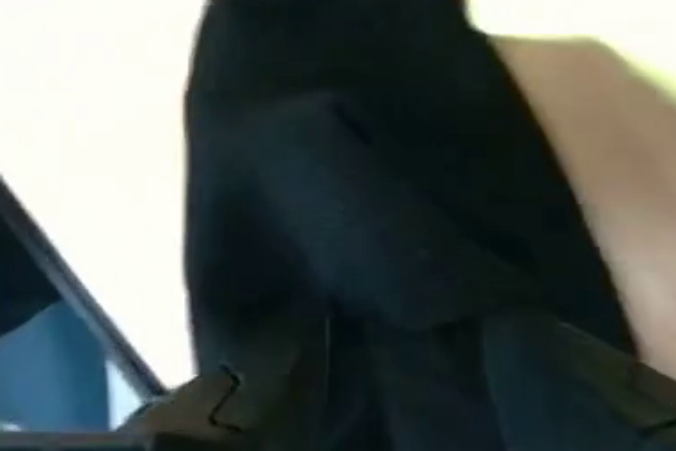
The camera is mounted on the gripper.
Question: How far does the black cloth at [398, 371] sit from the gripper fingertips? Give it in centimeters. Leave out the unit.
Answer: 1.1

